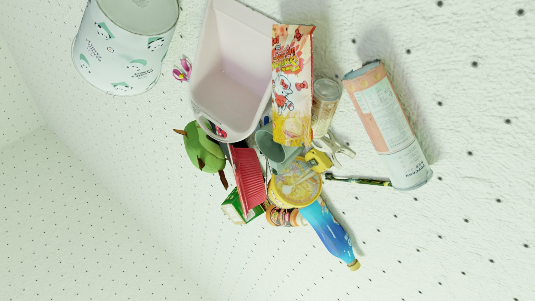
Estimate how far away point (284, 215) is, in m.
1.034
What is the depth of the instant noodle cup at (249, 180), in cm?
94.2
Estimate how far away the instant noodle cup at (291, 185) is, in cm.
91.7
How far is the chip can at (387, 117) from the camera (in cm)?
63.0
